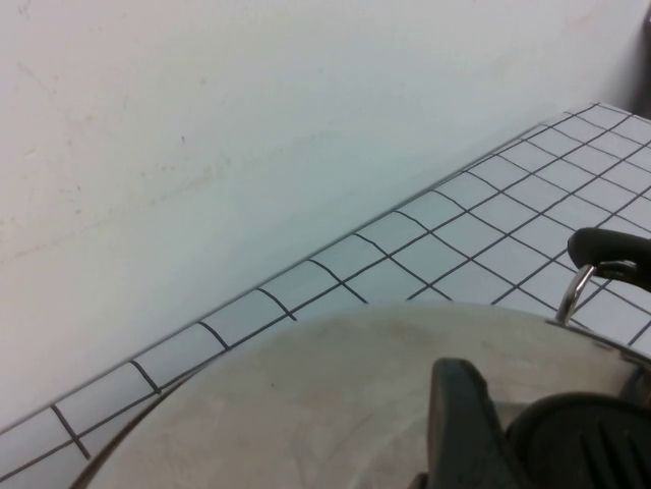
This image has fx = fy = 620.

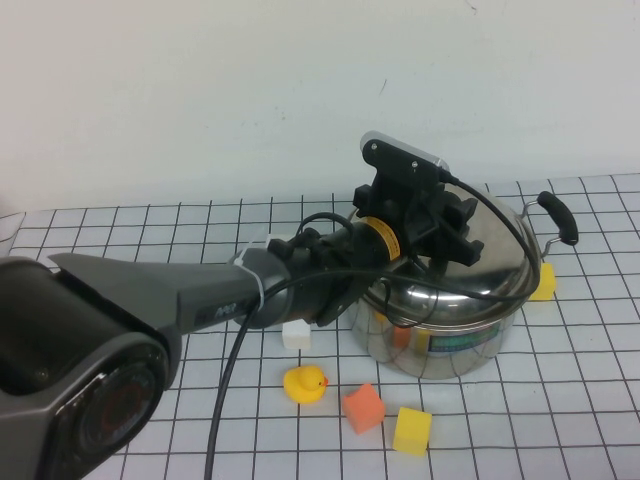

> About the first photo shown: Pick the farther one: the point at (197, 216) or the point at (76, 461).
The point at (197, 216)
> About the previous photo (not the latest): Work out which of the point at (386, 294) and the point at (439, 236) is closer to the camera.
The point at (386, 294)
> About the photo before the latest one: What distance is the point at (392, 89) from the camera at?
18.5 inches
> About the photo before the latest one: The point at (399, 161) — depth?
21.0 inches
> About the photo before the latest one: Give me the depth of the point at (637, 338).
19.0 inches
